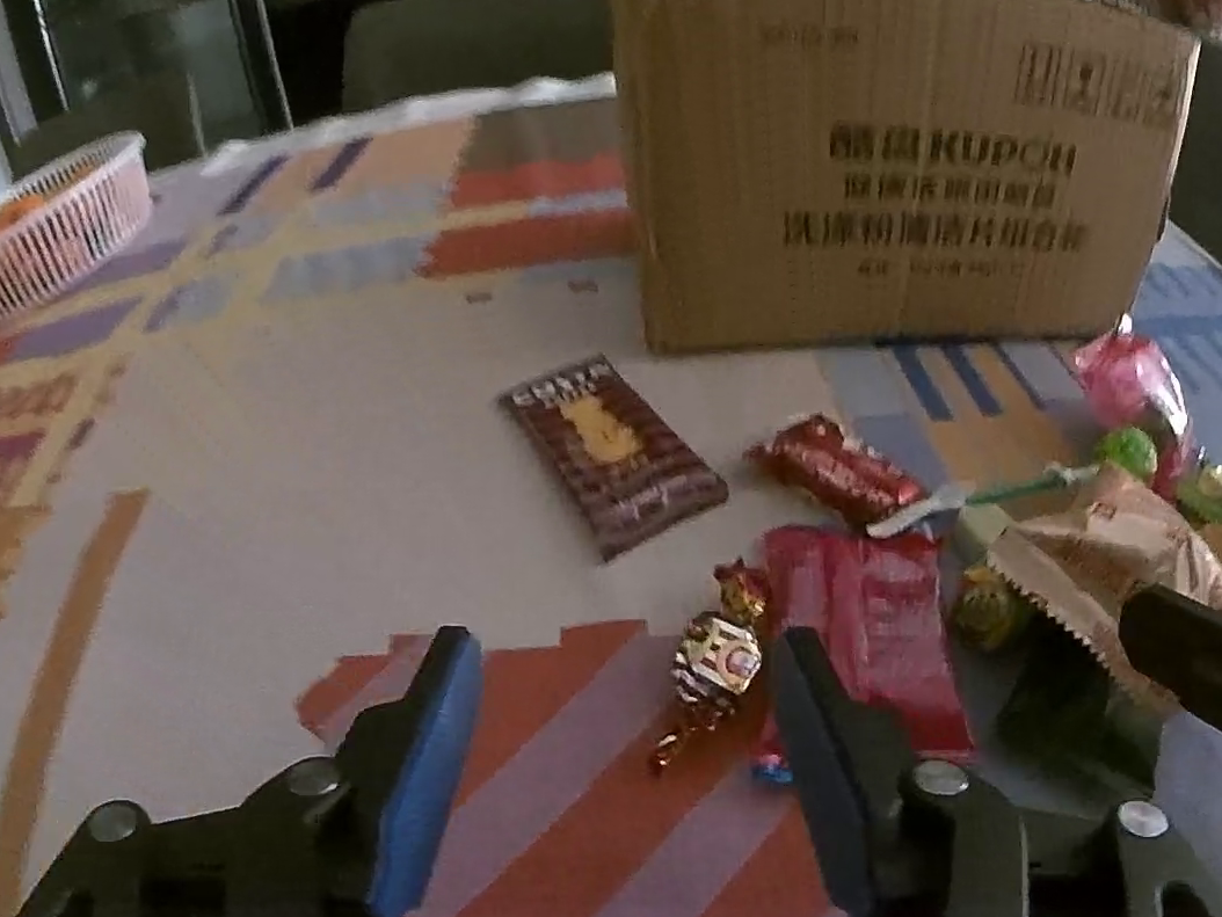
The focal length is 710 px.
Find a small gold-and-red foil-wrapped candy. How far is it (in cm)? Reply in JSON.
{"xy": [720, 648], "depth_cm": 17.3}
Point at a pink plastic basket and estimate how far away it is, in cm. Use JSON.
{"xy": [95, 194], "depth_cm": 43.0}
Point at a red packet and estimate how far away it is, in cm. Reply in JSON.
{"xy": [867, 596], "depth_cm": 18.2}
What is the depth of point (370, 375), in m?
0.297
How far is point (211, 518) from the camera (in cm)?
24.1
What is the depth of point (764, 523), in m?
0.222
